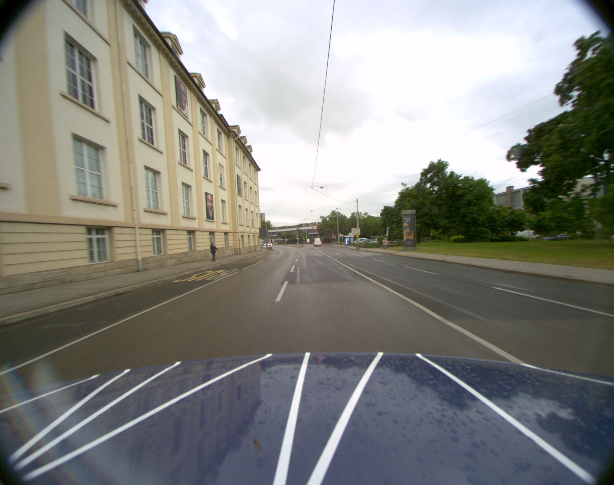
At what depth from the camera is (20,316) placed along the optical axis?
18.4 feet

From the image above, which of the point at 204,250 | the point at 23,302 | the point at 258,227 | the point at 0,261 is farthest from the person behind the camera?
the point at 258,227

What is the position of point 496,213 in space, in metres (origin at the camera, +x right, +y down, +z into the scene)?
(29.96, -4.93, 34.31)

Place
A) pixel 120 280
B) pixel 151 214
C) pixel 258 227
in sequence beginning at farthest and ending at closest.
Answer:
pixel 258 227 > pixel 151 214 > pixel 120 280

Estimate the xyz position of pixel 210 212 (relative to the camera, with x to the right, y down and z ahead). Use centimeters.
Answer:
(-1110, -367, 2457)

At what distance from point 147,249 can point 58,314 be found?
30.7 feet

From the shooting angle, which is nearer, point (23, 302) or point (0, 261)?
point (23, 302)

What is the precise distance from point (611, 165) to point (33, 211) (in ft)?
109

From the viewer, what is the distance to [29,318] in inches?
217

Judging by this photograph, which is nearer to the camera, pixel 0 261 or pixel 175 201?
pixel 0 261

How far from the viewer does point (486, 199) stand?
31883 millimetres

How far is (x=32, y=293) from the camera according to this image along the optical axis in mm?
8262

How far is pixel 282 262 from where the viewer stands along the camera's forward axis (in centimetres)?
1883

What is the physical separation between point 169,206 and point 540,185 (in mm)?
32733

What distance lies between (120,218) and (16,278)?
5.49 metres

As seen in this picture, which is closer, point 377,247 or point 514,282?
point 514,282

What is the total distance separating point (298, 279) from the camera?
9678 millimetres

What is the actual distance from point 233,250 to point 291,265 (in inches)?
712

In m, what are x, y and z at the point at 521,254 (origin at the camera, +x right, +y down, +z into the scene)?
(13.26, 0.59, 13.42)

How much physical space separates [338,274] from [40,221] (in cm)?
1256

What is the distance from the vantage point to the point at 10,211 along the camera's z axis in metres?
7.98

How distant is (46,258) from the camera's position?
29.1 ft

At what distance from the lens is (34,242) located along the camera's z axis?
853cm
